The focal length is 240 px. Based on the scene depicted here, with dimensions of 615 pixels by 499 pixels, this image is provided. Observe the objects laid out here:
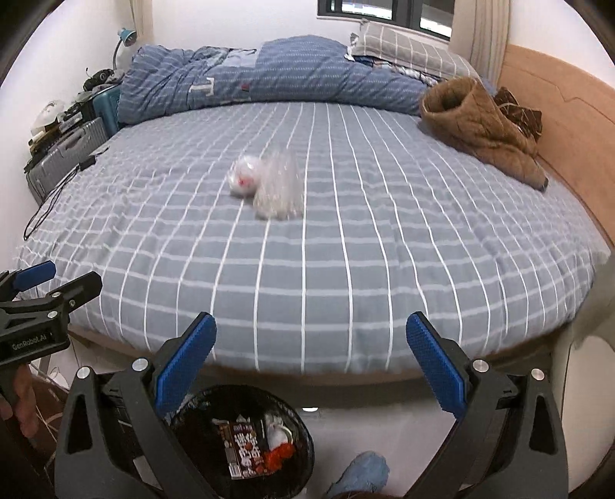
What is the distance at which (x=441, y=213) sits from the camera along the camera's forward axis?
14.24 inches

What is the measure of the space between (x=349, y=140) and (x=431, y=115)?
328 millimetres

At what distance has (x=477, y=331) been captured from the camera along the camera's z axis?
0.769 ft

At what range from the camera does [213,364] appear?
24.1cm

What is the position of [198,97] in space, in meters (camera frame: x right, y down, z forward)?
(-0.501, -0.671, 0.789)

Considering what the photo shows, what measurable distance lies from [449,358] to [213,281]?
0.246m

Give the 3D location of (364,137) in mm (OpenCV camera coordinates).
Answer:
(141, -309, 585)

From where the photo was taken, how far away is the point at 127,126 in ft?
2.580

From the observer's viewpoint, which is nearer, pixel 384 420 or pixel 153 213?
pixel 153 213

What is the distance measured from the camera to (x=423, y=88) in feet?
2.498

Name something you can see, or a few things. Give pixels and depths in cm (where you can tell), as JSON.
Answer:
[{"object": "clear plastic wrapper", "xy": [278, 188]}, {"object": "grey checked bed", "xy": [384, 250], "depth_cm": 29.3}, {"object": "black-lined trash bin", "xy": [188, 418], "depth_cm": 34.9}]

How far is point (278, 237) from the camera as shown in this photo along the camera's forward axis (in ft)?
0.991

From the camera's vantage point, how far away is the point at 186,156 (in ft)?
1.586

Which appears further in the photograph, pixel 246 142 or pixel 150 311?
pixel 246 142

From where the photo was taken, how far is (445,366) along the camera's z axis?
0.223 feet

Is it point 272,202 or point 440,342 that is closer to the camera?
point 440,342

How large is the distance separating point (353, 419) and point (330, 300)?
54.1 cm

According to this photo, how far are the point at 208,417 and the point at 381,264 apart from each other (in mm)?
495
